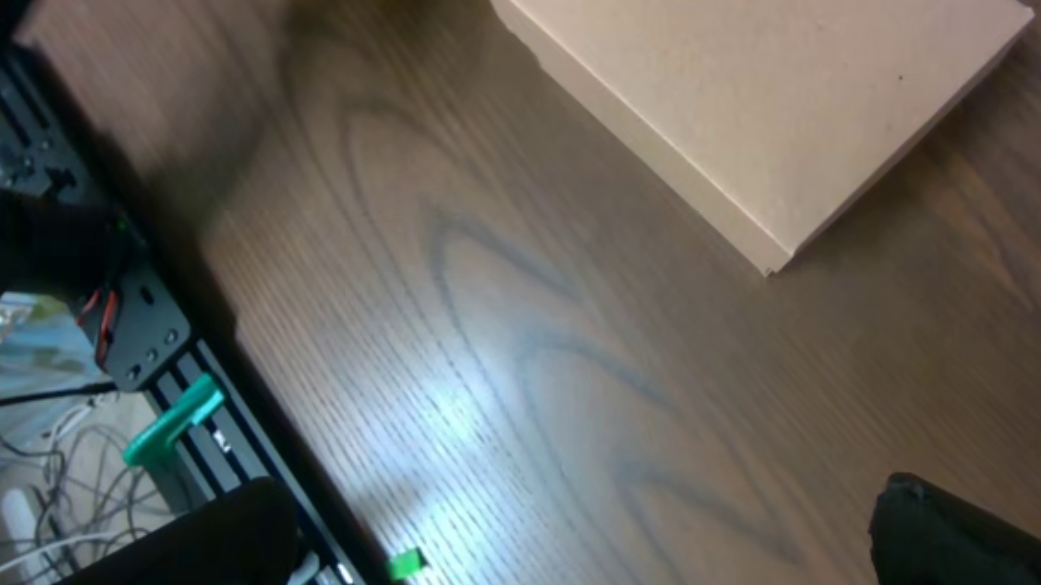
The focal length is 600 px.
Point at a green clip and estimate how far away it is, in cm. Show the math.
Location: (152, 445)
Endpoints: (131, 465), (216, 385)
Size in the image = √((216 - 131)² + (465 - 385)²) = 117 px
Real size ≈ 7.4 cm
Depth = focal length × real size / size in the image = 600 × 7.4 / 117 = 37.9 cm
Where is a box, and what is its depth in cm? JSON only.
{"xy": [768, 78], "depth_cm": 25.0}
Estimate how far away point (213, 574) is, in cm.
7.5
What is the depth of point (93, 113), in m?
0.452
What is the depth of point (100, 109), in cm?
45.1
